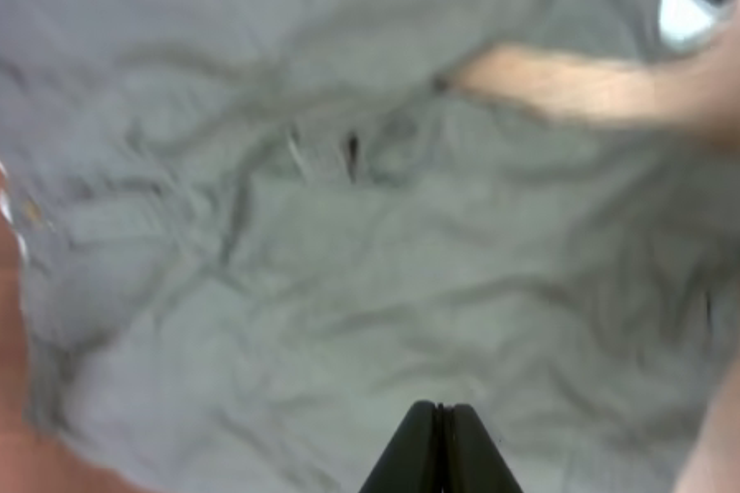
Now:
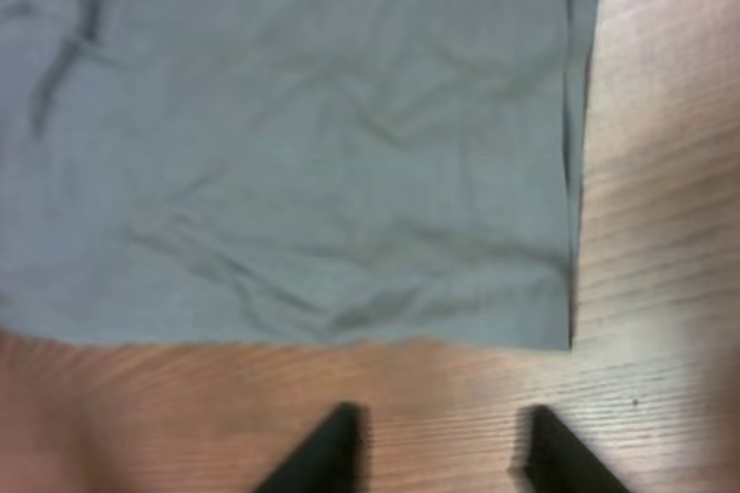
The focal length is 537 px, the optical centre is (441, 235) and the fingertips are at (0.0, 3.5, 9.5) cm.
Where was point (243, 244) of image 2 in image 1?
[335, 463]
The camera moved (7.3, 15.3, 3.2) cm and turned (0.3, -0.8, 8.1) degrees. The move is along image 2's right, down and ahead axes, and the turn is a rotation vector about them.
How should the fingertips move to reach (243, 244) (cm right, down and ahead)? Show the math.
Same point in image 1: (335, 463)
Lens distortion: small
Without the rotation = (335, 463) rotated by (-0.3, 0.8, -8.1) degrees = (376, 478)
Disparity in y = 478 - 244 = 234 px
Pixels from centre = 478 - 235 = 243 px
Depth = (focal length × move down - pixels from centre × move ahead) / disparity = (537 × 15.3 - 243 × 3.2) / 234 = (8216.1 - 777.6) / 234 = 7438.5 / 234 = 31.8 cm
Right of the camera = (x - centre x) × depth / focal length = (243 - 441) × 31.8 / 537 = -11.7 cm
Down from the camera = (y - centre y) × depth / focal length = (244 - 235) × 31.8 / 537 = 0.5 cm
Offset = (right, down, depth) - fingertips = (-11.7, 0.5, 31.8) - (0.0, 3.5, 9.5) = (-11.7, -3.0, 22.3) cm
Between the fingers? no
